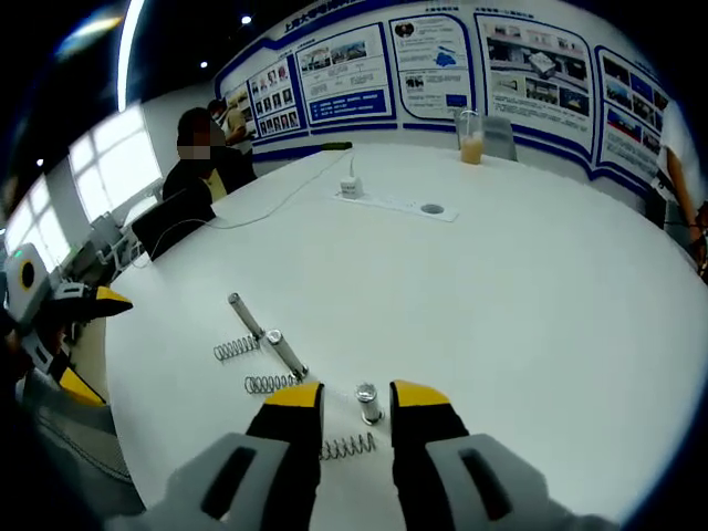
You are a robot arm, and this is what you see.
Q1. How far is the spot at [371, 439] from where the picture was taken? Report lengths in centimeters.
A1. 13.3 cm

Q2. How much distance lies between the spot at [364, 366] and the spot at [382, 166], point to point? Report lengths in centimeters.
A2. 60.5 cm

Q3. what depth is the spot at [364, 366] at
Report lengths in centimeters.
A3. 18.9 cm

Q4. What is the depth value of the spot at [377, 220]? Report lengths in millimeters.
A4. 379 mm

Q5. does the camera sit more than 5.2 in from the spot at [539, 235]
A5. Yep

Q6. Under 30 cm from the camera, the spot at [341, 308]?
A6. Yep

